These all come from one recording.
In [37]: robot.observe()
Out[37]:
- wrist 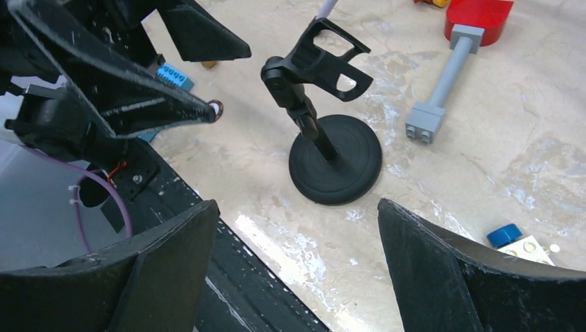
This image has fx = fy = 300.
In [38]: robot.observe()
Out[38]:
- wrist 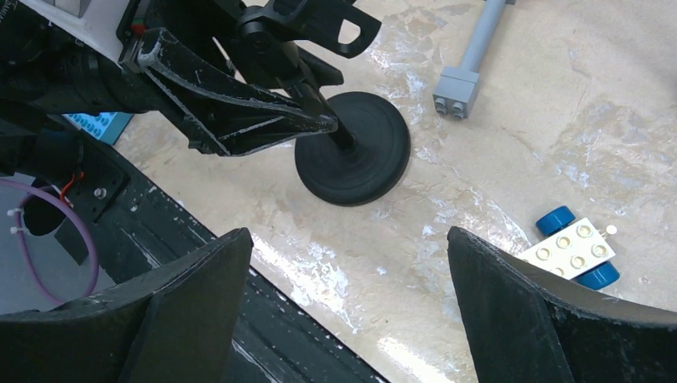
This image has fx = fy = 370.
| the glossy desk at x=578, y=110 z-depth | 0.305m. |
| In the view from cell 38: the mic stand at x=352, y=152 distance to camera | 0.352m. |
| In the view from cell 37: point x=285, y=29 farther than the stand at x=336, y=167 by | 0.118m. |
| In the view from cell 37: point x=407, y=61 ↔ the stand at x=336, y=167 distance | 0.166m. |
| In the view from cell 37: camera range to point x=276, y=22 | 0.486m. |
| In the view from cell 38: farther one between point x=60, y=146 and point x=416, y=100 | Point x=60, y=146. |
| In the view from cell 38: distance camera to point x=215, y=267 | 0.111m. |
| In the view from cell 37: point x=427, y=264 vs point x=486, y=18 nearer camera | Point x=427, y=264. |
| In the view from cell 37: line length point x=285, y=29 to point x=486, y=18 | 0.277m. |
